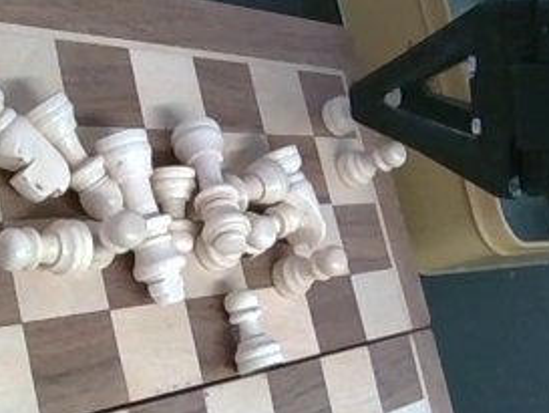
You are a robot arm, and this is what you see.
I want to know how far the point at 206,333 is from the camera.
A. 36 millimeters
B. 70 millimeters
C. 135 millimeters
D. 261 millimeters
D
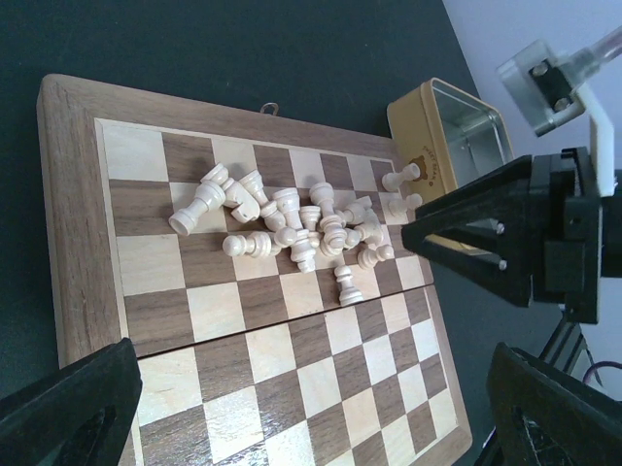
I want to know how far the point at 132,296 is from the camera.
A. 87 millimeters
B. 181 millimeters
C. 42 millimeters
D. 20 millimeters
B
